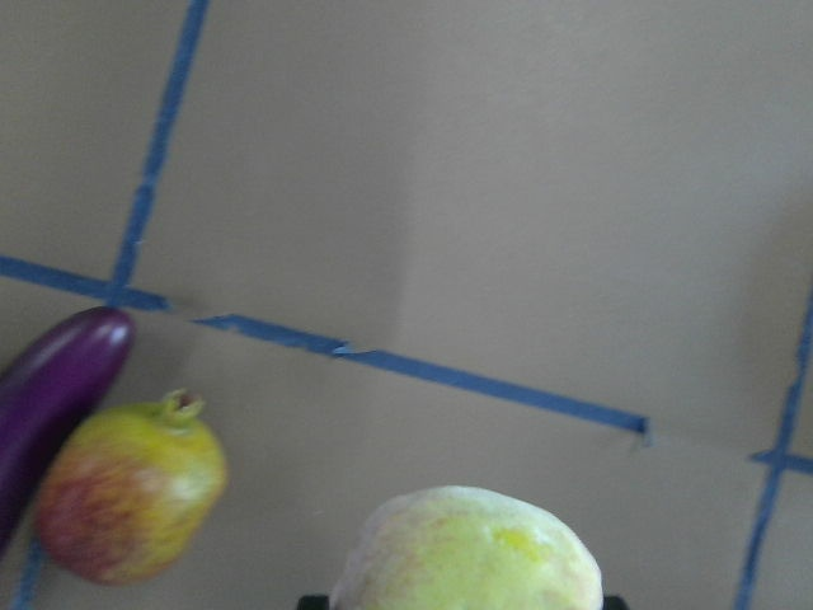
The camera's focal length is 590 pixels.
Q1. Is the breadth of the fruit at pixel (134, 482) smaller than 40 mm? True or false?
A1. false

